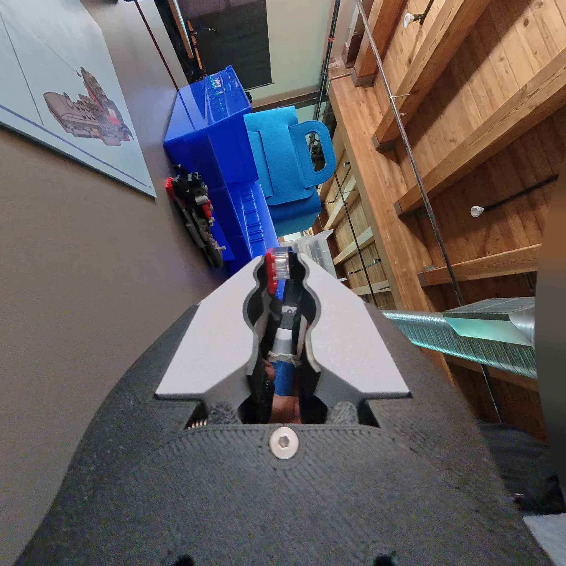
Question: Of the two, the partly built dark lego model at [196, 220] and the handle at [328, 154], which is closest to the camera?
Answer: the partly built dark lego model

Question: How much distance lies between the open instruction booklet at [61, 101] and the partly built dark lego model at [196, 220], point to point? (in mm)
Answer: about 142 mm

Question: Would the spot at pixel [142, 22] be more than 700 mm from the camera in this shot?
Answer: no

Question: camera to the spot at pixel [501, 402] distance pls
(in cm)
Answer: about 314.0 cm

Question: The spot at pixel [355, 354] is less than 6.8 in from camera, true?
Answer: yes

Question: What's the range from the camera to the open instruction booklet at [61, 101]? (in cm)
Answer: about 11.5 cm

